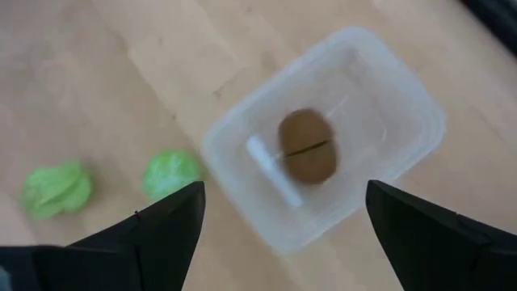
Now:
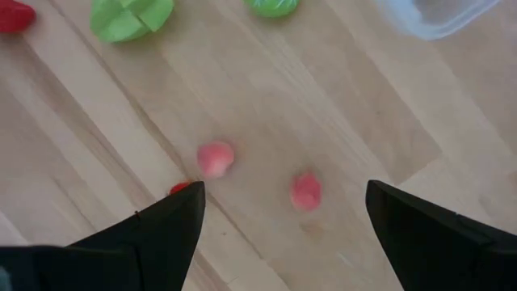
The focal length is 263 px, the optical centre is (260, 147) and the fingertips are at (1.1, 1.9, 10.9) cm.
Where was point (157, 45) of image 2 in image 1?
[80, 214]
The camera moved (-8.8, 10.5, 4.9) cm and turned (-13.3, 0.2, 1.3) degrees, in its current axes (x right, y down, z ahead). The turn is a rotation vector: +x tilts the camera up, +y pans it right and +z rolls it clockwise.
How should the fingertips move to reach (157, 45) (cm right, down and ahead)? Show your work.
Match in image 1: (80, 214)
Lens distortion: small
With the camera's turn undone = (80, 214) rotated by (13.3, -0.2, -1.3) degrees = (85, 156)
Disparity in y = 156 - 45 = 111 px
Pixels from centre = 156 - 147 = 9 px
Depth = (focal length * move down - pixels from centre * move ahead) / disparity = (263 * 10.5 - 9 * 4.9) / 111 = (2761.5 - 44.1) / 111 = 2717.4 / 111 = 24.5 cm
Right of the camera = (x - centre x) * depth / focal length = (157 - 260) * 24.5 / 263 = -9.6 cm
Down from the camera = (y - centre y) * depth / focal length = (45 - 147) * 24.5 / 263 = -9.5 cm
Offset = (right, down, depth) - fingertips = (-9.6, -9.5, 24.5) - (1.1, 1.9, 10.9) = (-10.7, -11.4, 13.6) cm
Would the fingertips close on that exact spot? no
